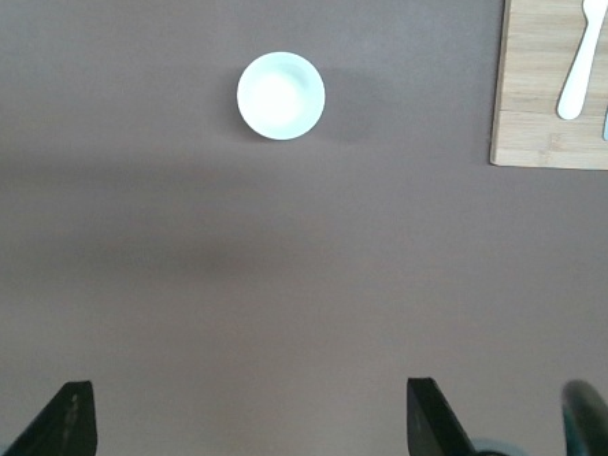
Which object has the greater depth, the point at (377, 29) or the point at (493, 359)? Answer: The point at (493, 359).
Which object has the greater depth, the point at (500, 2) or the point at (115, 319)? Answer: The point at (115, 319).
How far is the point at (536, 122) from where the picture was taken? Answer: 0.526 m.
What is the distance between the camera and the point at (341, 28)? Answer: 0.518 m.
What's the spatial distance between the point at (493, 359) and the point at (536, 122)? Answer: 0.262 m.
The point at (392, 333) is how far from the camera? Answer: 0.595 m.
